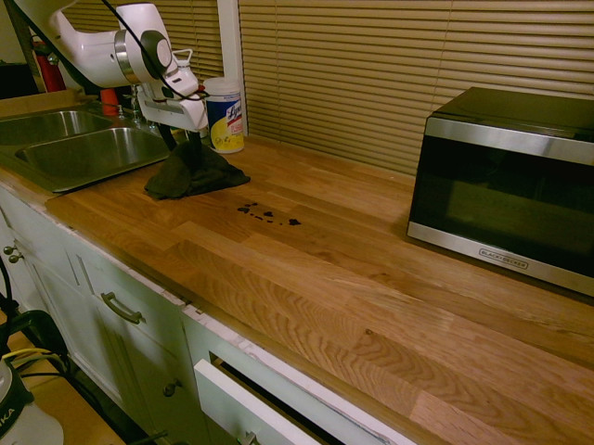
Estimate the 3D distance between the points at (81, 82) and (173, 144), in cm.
27.5
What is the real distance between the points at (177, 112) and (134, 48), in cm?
17.9
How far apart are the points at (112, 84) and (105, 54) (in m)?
0.058
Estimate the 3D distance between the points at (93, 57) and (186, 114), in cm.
19.9
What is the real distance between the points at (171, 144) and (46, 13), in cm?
42.3
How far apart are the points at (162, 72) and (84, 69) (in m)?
0.133
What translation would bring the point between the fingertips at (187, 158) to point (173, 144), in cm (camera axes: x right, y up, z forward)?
-3.7, 3.5, -0.3
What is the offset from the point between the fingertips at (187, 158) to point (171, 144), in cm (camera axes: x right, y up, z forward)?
-4.0, 3.4, -0.7
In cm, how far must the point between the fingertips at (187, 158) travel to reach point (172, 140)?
5.8
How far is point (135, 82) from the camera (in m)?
0.701
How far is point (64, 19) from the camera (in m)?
0.598
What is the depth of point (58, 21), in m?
0.578
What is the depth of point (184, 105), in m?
0.776
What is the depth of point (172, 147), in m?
0.935
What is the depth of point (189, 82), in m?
0.784
